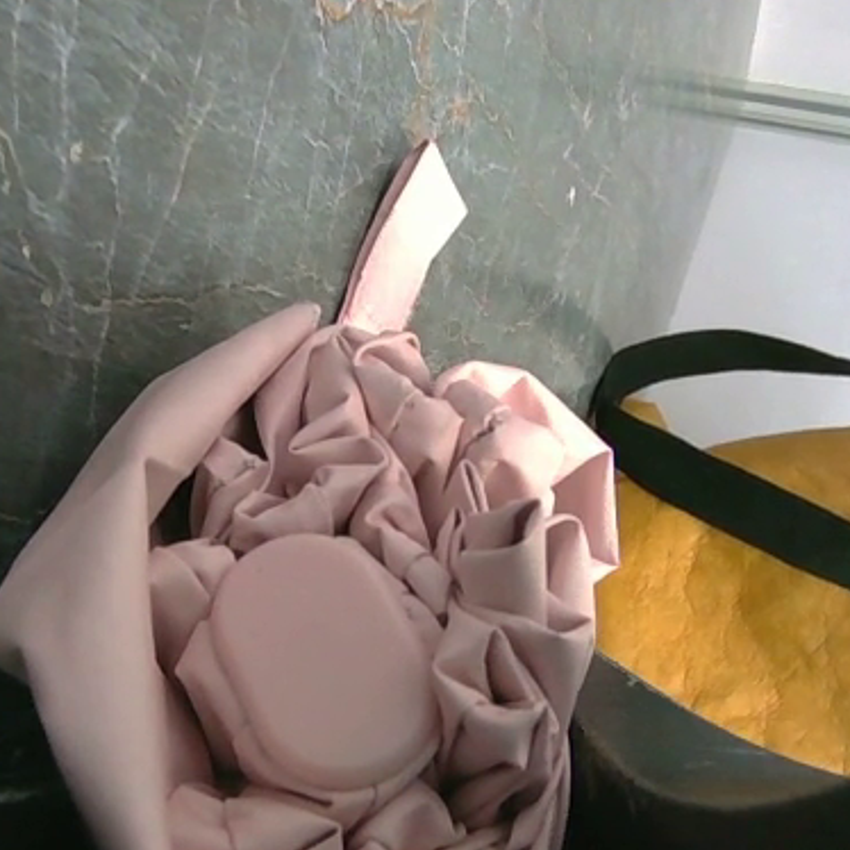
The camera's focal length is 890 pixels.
Prompt: The closing strap at (x=405, y=237) to the oval pink end cap at (x=317, y=662), how far? (Unit: inches)
Response: 4.1 inches.

Prompt: How wide does the hand have to open to take the oval pink end cap? (Unit: inches)
Response: 1.0 inches.

